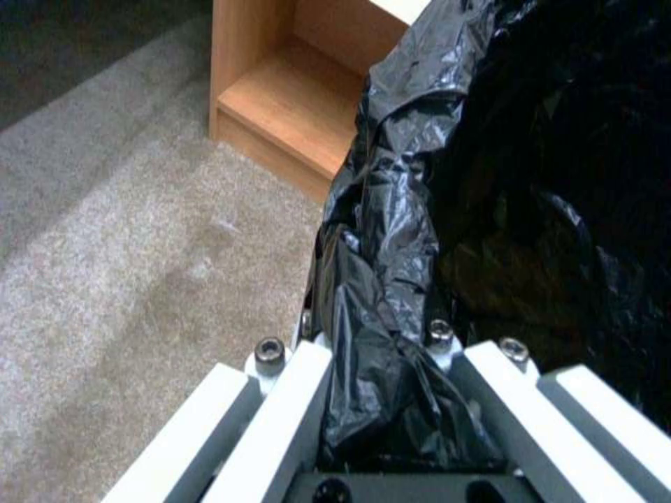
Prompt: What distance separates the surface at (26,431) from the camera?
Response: Approx. 0.335 m

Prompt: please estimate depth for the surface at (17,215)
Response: Approx. 0.442 m

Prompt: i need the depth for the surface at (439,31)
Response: Approx. 0.144 m

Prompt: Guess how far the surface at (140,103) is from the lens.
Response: Approx. 0.611 m

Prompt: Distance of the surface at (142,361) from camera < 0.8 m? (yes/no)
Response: Yes

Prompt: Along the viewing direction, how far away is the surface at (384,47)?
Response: Approx. 0.718 m

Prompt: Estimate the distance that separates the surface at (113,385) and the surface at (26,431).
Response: Approx. 0.075 m

